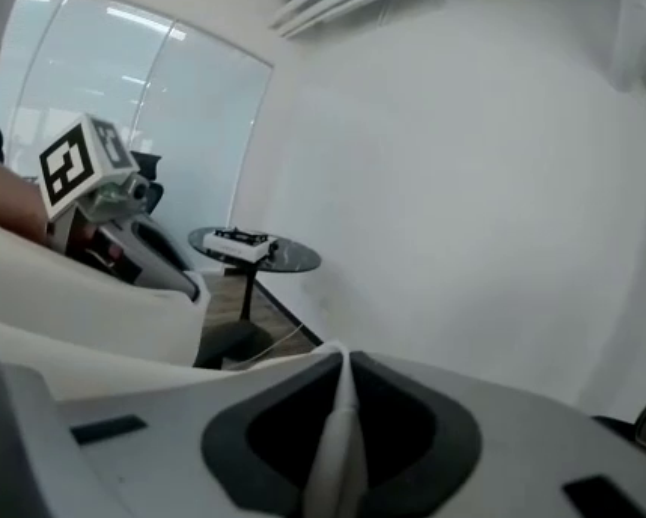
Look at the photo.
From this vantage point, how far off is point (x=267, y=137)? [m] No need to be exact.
2.23 m, roughly.
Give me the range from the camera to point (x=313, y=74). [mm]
Around 1890 mm.
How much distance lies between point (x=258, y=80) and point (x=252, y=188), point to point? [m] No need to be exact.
I get 1.18 m.
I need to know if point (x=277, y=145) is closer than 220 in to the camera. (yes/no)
Yes.
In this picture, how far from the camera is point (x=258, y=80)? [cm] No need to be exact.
196 cm or so.
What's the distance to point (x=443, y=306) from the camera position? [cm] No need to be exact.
It's roughly 106 cm from the lens.
